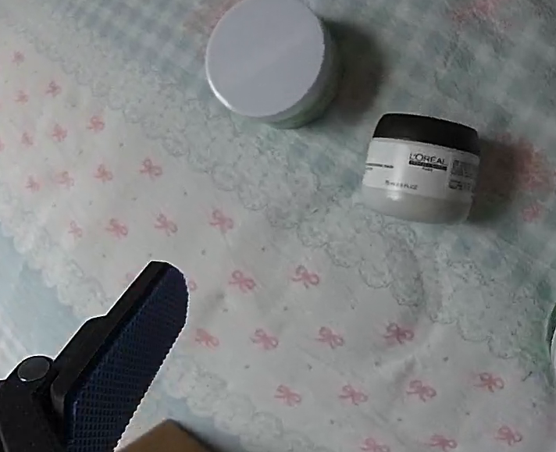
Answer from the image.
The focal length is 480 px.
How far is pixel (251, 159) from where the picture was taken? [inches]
About 11.2 in

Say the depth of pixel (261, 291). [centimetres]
About 28.6 cm

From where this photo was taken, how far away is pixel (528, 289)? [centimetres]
About 23.6 cm

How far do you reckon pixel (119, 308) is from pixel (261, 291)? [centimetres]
About 18.6 cm

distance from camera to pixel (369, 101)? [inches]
About 10.2 in

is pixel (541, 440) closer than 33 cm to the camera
Yes

